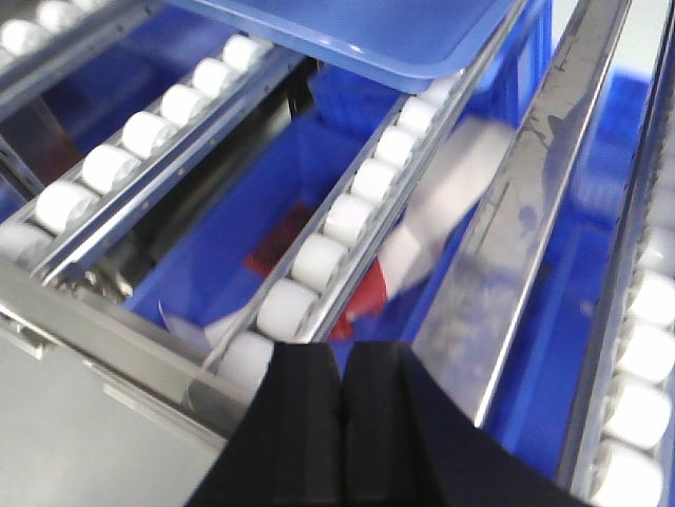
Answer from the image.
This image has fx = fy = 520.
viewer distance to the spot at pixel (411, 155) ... 14 inches
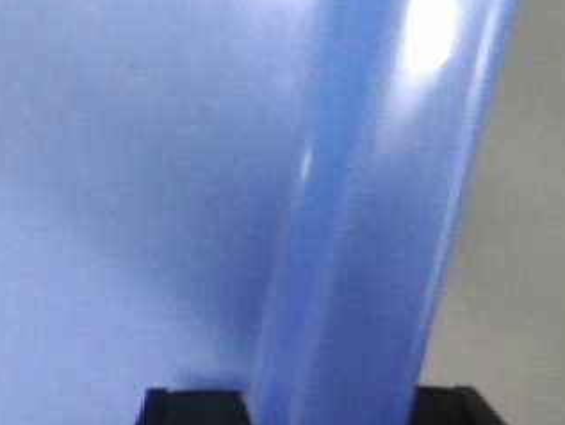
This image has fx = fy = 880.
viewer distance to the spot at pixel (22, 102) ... 6 inches
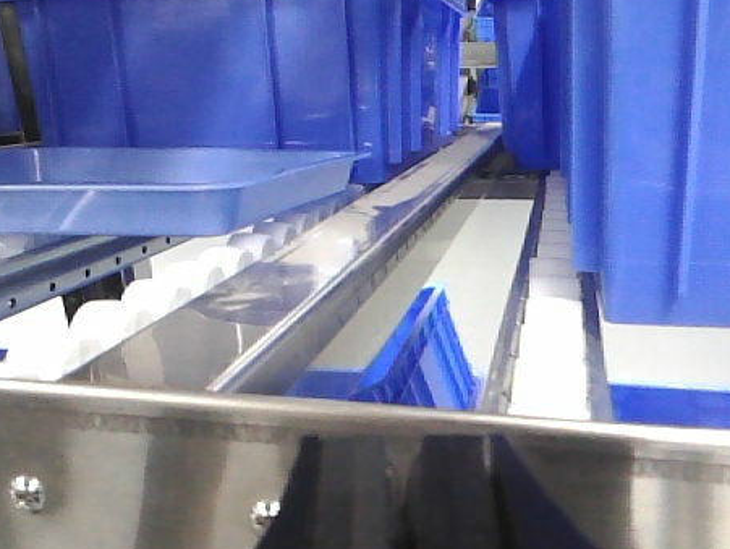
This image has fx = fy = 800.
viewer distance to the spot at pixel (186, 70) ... 27 inches
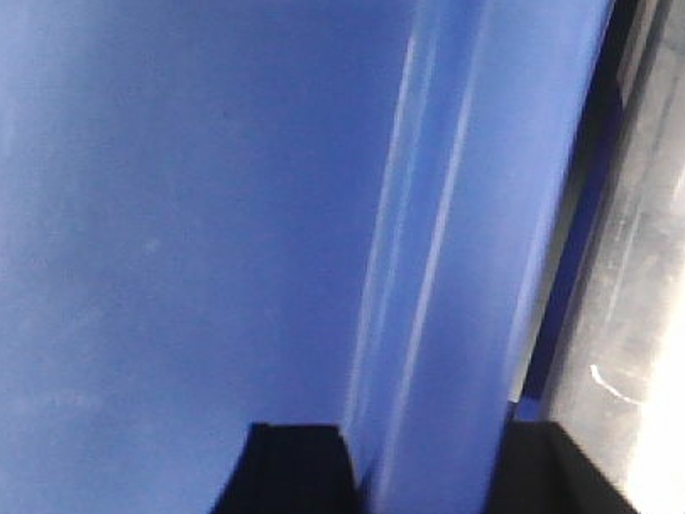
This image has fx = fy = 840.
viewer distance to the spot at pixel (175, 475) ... 7 inches
